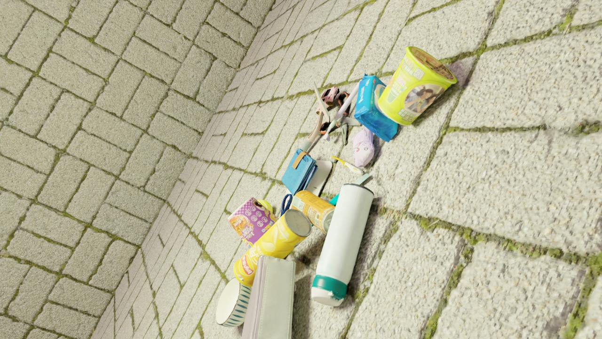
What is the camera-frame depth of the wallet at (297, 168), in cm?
108.6
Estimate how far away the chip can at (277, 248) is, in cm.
94.0
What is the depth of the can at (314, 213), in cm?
93.3
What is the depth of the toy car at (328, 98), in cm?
124.3
